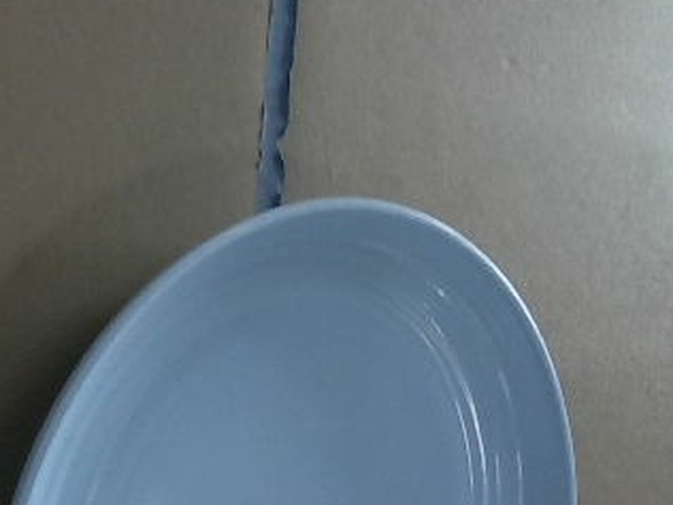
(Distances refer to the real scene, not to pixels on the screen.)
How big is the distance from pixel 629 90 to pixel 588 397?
0.388 ft

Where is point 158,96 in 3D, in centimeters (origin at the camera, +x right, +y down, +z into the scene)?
(-4.7, -4.1, 25.9)

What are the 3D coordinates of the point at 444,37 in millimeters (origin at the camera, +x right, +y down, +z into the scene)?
(35, -71, 328)

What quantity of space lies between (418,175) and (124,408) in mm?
128

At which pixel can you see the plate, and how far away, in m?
(305, 471), 0.293 m

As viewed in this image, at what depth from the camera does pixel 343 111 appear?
0.30m

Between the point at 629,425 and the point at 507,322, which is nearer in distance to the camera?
the point at 507,322

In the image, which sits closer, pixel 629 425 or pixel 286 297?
pixel 286 297

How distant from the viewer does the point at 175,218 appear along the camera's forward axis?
0.26m

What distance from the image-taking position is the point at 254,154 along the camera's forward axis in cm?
28.0

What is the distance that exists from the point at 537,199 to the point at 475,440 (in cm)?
8.8

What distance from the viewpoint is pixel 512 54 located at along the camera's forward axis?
1.150 feet

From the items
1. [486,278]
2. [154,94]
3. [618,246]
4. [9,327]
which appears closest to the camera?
[9,327]

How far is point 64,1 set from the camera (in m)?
0.24

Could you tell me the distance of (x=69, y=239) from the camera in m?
0.24

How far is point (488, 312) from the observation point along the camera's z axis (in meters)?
0.32

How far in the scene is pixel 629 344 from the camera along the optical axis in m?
0.40
